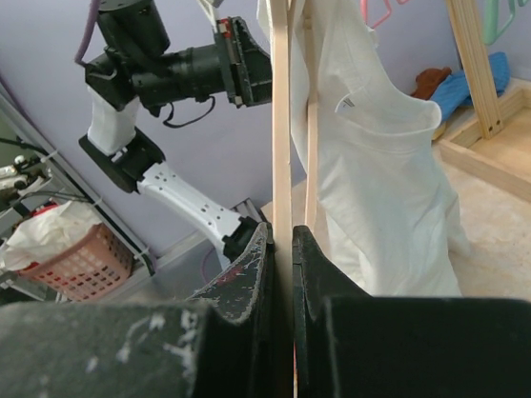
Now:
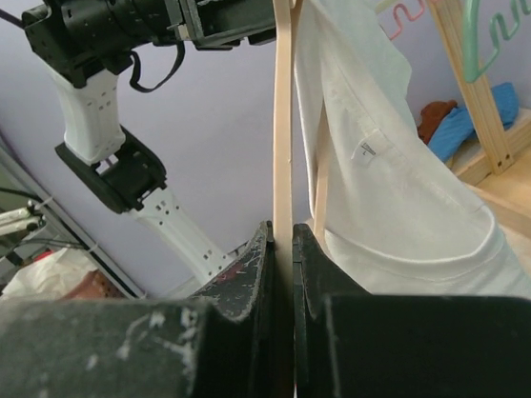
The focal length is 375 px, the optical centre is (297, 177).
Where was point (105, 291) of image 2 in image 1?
[108, 244]
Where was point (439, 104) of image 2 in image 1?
[433, 71]
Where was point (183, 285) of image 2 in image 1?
[183, 240]
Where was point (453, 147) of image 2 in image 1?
[447, 112]
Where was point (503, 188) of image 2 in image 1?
[493, 150]
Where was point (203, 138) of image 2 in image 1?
hidden
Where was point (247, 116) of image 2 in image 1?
hidden
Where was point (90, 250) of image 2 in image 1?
[94, 204]
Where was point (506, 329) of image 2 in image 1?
on the gripper
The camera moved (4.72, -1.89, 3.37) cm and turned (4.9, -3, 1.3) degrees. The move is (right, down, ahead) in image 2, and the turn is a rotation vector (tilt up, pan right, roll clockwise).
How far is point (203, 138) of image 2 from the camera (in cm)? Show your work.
Match in image 1: hidden, so can't triangulate
Depth ≈ 83.4 cm
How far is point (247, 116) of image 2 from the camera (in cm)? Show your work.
Match in image 1: hidden, so can't triangulate
Depth ≈ 84.9 cm
